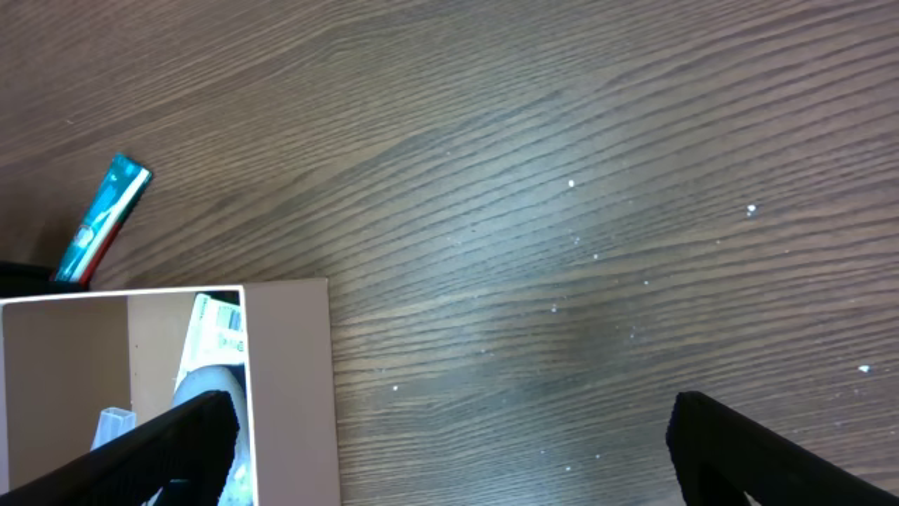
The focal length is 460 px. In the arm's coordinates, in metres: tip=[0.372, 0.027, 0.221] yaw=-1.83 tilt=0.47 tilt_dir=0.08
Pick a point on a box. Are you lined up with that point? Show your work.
Box: at (287, 380)
Spot straight below the gripper: (500, 306)
Gap right in the picture ≈ -0.129 m
Gap up in the picture ≈ -0.044 m
Picture right, in the arm's axes = (cos(yaw), sin(yaw)) = (cos(-1.83), sin(-1.83)) = (-0.256, -0.967)
Picture up, in the arm's axes = (-sin(yaw), cos(yaw)) = (0.967, -0.256)
Move = gap right * picture right + gap up * picture up = -0.129 * (-0.256, -0.967) + (-0.044) * (0.967, -0.256) = (-0.010, 0.136) m
Goal = tip + move = (0.372, 0.027) + (-0.010, 0.136) = (0.362, 0.163) m
Length of the move = sqrt((-0.010)^2 + 0.136^2) = 0.136 m
Lined up (within 0.02 m)? 0.136 >= 0.02, so no
